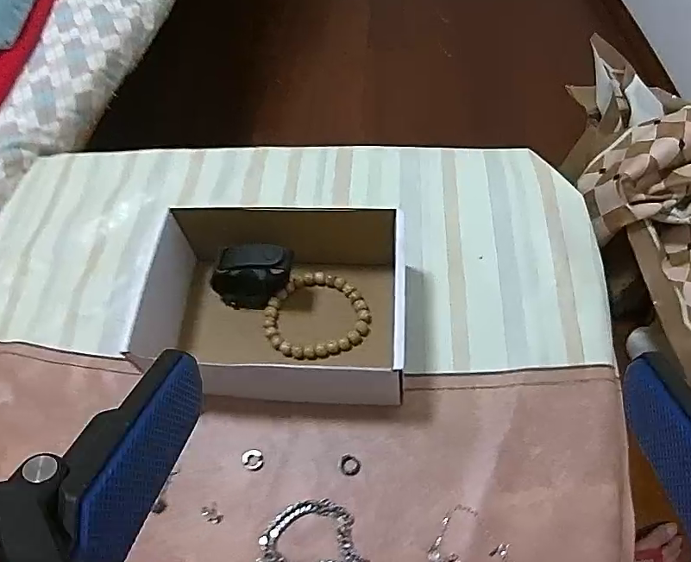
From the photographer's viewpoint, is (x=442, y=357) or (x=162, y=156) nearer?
(x=442, y=357)

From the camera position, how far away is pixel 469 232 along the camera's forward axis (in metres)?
0.42

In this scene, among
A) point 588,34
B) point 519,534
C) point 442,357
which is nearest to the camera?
point 519,534

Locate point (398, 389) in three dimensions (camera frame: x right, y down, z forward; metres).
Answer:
(0.032, 0.068, 0.326)

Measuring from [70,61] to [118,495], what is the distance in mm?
699

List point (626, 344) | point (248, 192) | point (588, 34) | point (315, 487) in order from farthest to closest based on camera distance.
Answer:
1. point (588, 34)
2. point (626, 344)
3. point (248, 192)
4. point (315, 487)

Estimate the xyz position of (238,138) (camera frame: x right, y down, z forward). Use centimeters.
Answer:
(-24.0, -30.6, 112.6)

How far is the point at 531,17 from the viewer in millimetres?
1297

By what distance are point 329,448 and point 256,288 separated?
12.5 centimetres

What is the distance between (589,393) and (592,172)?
1.659ft

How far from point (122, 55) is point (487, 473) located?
0.69 metres

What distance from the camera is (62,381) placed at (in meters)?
0.38

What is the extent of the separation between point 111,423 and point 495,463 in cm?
29.2

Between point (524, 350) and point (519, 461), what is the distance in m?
0.08

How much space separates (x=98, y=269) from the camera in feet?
1.43

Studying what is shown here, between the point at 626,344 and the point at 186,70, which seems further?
the point at 186,70

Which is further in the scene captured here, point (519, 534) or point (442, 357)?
point (442, 357)

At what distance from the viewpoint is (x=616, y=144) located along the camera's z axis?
728 millimetres

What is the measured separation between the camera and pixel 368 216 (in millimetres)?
363

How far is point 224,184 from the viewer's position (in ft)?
1.55

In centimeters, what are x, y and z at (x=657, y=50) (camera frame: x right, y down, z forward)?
(76.6, -55.4, 105.7)

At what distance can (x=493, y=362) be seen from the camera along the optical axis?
0.36 meters

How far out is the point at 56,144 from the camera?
0.56 metres
